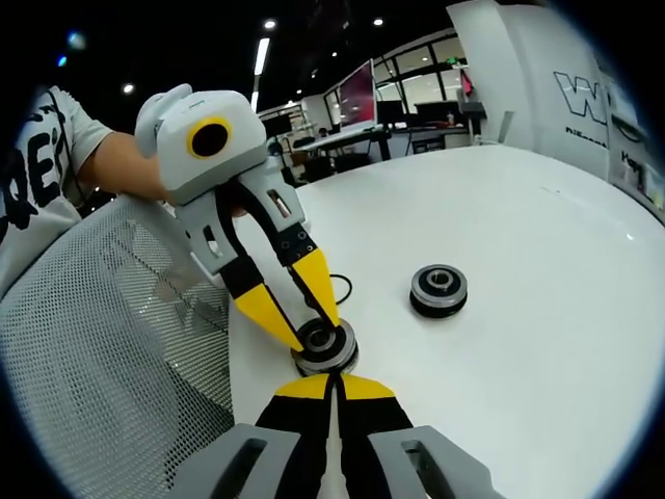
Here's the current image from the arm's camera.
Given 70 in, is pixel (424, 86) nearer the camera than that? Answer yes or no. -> no
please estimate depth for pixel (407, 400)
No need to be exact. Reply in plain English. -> In camera coordinates, pixel (407, 400) has a depth of 4 in.
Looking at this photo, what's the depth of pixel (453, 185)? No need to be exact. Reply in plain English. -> The z-distance from the camera to pixel (453, 185) is 13 in.
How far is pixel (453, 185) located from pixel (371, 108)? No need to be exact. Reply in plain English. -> The distance separating pixel (453, 185) and pixel (371, 108) is roughly 16 in.
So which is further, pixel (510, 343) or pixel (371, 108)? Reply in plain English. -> Of pixel (510, 343) and pixel (371, 108), the camera is farther from pixel (371, 108).
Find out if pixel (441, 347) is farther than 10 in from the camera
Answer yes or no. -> no
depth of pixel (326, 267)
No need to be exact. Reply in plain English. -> Seen from the camera, pixel (326, 267) lies at a depth of 5 in.
